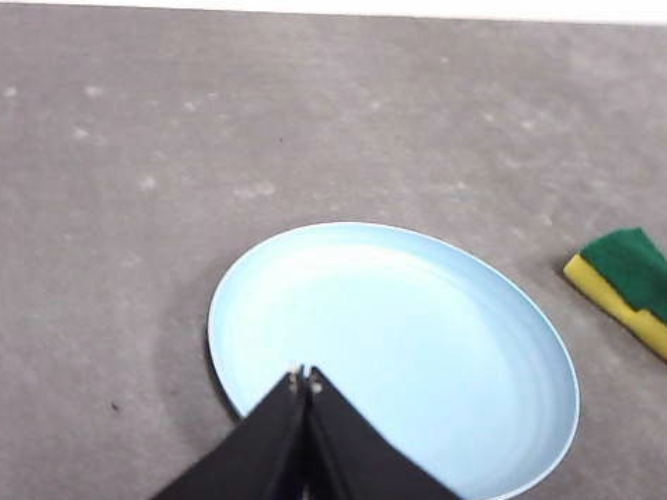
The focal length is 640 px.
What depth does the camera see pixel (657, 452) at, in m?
Roughly 0.358 m.
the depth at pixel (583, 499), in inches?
Pixel (583, 499) sits about 12.7 in away.
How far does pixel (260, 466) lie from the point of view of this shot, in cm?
The depth is 8.9 cm.
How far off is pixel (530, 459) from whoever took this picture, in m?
Maybe 0.315 m.
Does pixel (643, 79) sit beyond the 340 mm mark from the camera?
yes
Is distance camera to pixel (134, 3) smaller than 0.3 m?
no
